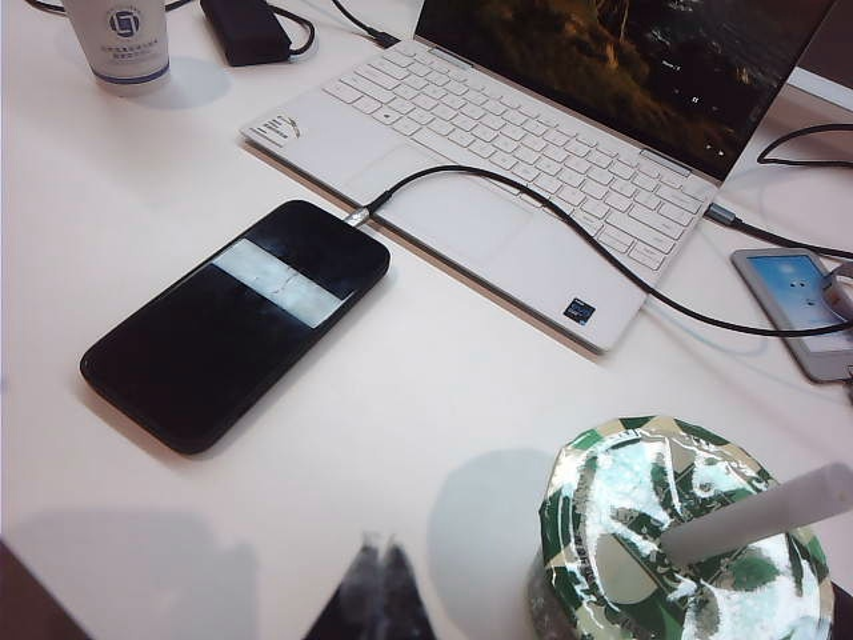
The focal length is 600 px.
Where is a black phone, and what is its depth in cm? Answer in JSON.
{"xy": [241, 322], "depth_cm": 32.1}
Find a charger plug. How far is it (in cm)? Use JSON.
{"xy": [357, 215], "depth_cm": 38.4}
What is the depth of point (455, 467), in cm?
29.8
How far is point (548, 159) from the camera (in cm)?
45.6
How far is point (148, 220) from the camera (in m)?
0.374
